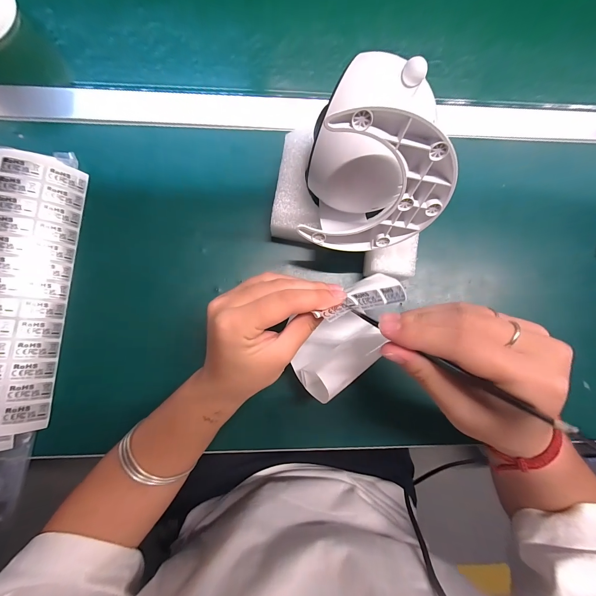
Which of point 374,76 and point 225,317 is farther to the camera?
point 374,76

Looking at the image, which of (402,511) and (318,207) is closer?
(318,207)

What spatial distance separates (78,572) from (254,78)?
498 millimetres

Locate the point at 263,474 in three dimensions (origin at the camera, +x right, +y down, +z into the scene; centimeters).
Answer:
(-5.0, 25.7, 41.0)

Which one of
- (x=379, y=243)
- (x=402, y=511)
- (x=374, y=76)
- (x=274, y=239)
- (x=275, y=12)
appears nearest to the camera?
(x=374, y=76)

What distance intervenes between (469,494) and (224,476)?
386mm

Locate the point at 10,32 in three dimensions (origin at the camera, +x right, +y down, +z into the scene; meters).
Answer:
(-0.334, -0.308, 0.328)

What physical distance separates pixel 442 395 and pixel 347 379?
8.5 centimetres

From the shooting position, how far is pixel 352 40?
0.35 m

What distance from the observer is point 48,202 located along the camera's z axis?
0.28m

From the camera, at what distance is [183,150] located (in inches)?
12.63

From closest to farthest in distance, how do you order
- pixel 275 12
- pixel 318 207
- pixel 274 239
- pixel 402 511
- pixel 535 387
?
1. pixel 535 387
2. pixel 318 207
3. pixel 274 239
4. pixel 275 12
5. pixel 402 511

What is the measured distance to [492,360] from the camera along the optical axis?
143 mm

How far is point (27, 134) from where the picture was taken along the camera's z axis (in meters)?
0.30

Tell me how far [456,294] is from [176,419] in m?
0.30

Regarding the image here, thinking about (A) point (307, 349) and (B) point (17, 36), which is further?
(B) point (17, 36)

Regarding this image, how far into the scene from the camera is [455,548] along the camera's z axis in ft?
1.37

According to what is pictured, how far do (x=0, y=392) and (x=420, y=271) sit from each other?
41.7cm

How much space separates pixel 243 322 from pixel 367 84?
0.619ft

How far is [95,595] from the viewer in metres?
0.20

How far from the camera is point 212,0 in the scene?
35.2cm

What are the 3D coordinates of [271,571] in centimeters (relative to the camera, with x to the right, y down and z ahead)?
(-2.0, 20.7, 21.4)

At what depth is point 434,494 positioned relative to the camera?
18.03 inches
